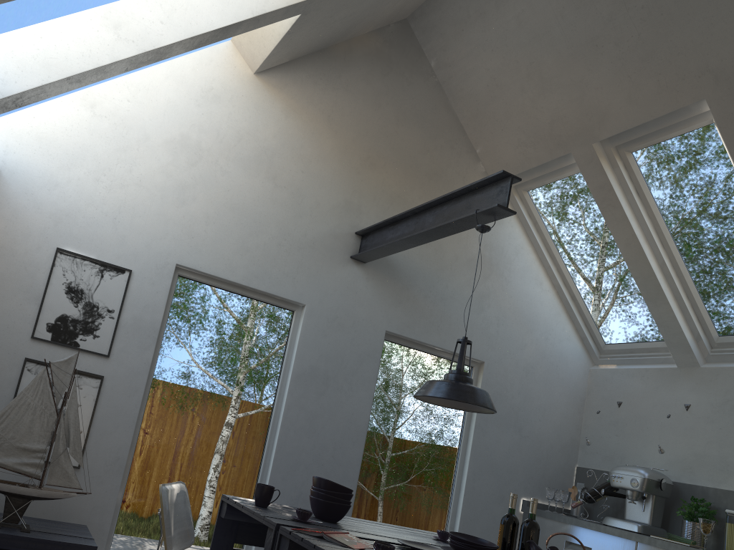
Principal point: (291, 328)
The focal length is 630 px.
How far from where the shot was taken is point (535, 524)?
3.05 metres

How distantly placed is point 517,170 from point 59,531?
427 centimetres

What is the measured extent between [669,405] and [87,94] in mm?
4806

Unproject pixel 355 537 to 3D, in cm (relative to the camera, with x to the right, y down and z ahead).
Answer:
(27, 90, 270)

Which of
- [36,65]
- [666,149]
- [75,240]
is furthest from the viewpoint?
[666,149]

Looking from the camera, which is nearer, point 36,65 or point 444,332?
point 36,65

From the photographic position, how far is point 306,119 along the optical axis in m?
4.67

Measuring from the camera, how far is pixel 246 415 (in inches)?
173

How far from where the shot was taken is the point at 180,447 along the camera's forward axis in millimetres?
4185

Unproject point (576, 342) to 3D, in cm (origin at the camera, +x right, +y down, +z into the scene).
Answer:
(257, 13, 561)

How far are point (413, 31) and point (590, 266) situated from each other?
2.43 meters

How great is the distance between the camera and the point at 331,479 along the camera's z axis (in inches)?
178

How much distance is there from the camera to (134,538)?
4.02 metres

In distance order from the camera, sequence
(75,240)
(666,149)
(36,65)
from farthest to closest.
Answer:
(666,149) → (75,240) → (36,65)

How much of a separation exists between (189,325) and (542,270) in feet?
10.5

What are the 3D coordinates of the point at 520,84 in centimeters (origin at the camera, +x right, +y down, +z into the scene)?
(173, -180, 463)

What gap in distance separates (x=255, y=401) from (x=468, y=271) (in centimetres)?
213

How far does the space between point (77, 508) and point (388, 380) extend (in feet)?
7.94

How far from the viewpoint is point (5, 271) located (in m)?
3.75

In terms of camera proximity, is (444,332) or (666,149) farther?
(444,332)

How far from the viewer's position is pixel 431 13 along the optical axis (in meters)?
4.91

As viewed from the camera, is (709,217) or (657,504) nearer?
(709,217)

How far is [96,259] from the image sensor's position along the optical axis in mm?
3959
